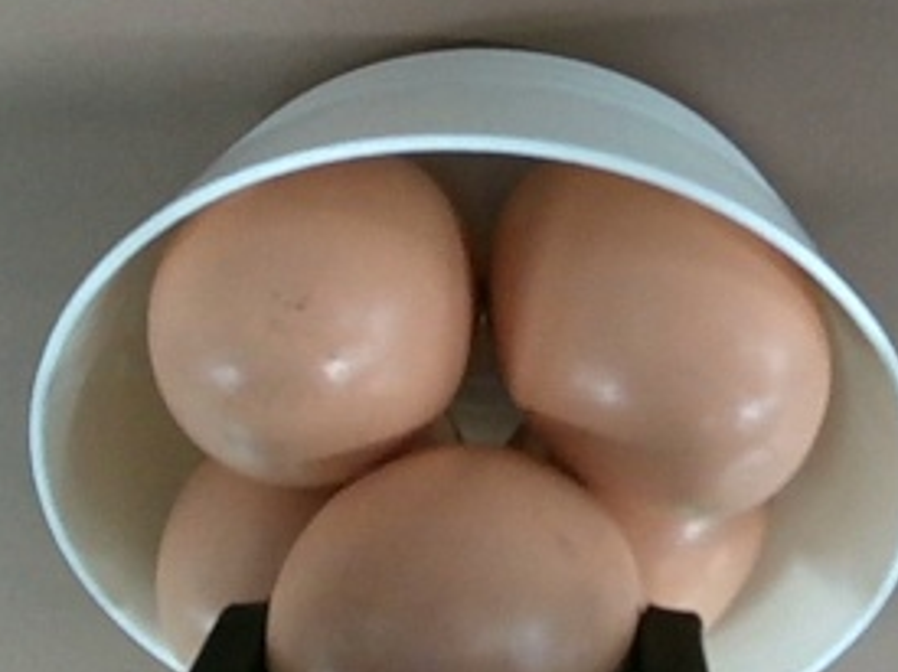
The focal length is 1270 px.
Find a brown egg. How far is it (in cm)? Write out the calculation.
Location: (452, 624)
Endpoints: (269, 629), (635, 629)
Apparent size = 635 − 269 = 366 px
True size ≈ 4.2 cm
Depth = focal length × true size ÷ apparent size = 1270 × 4.2 ÷ 366 = 14.6 cm
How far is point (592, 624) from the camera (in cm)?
14.3
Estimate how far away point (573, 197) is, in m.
0.162
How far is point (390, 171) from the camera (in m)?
0.161
